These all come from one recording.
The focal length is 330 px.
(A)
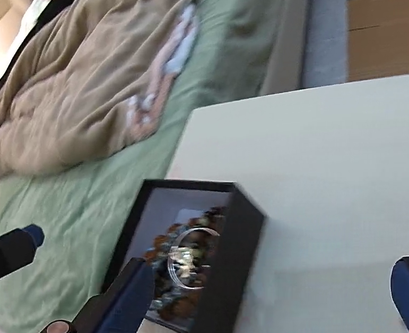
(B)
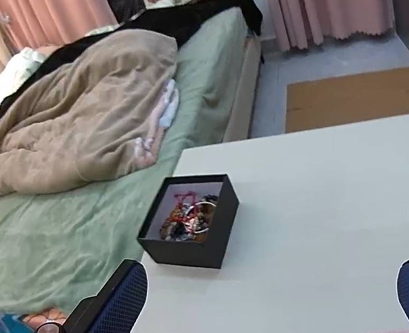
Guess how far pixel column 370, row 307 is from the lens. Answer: ~28.7 centimetres
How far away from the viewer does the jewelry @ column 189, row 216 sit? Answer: ~45.3 centimetres
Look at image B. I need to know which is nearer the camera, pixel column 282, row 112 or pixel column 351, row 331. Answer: pixel column 351, row 331
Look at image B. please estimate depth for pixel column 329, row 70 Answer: ~155.6 centimetres
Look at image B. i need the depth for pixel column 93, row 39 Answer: ~101.5 centimetres
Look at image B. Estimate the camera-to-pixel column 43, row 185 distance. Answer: ~71.0 centimetres
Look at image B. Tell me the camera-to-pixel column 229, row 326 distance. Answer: ~34.1 centimetres
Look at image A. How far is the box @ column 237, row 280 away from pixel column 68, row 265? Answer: ~28.0 centimetres
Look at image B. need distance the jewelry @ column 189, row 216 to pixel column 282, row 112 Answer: ~109.6 centimetres
